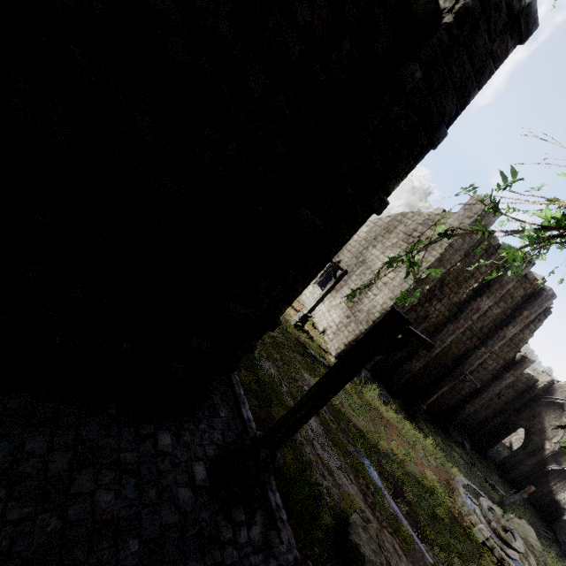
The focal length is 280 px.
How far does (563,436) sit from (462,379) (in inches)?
601

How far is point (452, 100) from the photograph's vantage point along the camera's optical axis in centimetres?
429

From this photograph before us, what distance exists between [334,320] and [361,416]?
7622 mm

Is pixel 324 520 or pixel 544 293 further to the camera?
pixel 544 293

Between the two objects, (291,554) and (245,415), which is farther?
(245,415)

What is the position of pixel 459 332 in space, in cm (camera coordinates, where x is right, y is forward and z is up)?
(1186, 1902, -336)

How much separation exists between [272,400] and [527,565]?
44.5 feet

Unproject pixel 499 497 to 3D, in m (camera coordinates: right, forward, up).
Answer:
(13.61, 17.81, -13.50)

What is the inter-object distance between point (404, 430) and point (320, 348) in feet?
20.3

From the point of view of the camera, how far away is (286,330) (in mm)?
16453

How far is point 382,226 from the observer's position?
2123 cm

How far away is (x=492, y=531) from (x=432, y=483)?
9.28 ft

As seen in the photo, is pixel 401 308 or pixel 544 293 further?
pixel 544 293

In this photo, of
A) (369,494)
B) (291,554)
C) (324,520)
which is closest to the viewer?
(291,554)

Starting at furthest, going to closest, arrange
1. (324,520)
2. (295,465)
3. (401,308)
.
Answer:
(401,308)
(295,465)
(324,520)

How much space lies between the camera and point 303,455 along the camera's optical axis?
8812 millimetres

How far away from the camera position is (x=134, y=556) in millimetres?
3992

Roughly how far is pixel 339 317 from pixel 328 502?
12871mm

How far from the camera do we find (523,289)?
18.8 m

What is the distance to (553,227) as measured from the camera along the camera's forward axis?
1.75 meters

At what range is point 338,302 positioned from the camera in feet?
68.7

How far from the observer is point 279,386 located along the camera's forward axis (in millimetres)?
11078

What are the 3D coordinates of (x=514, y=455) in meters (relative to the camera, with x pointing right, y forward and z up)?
(20.71, 25.34, -15.40)
